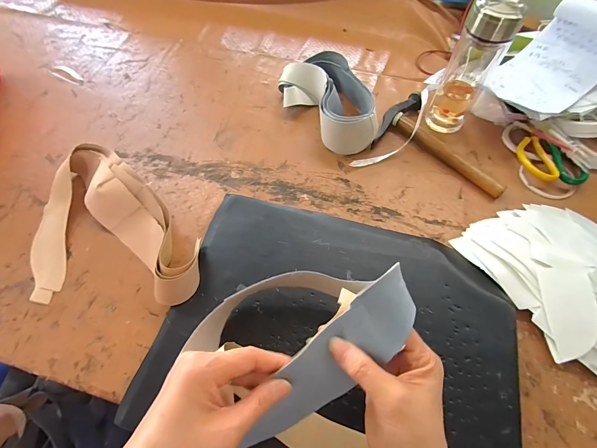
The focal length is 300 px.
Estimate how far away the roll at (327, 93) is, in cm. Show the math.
Opposite edges: (288, 63), (371, 143)
Real size ≈ 21.2 cm
Size in pixels = √((371 - 288)² + (143 - 63)²) = 115 px
Distance from the camera = focal length · real size / size in pixels = 300 · 21.2 / 115 = 55.3 cm
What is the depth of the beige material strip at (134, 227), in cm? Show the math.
Opposite edges: (32, 241), (201, 239)
Real size ≈ 24.3 cm
Size in pixels = √((201 - 32)² + (241 - 239)²) = 169 px
Distance from the camera = focal length · real size / size in pixels = 300 · 24.3 / 169 = 43.1 cm
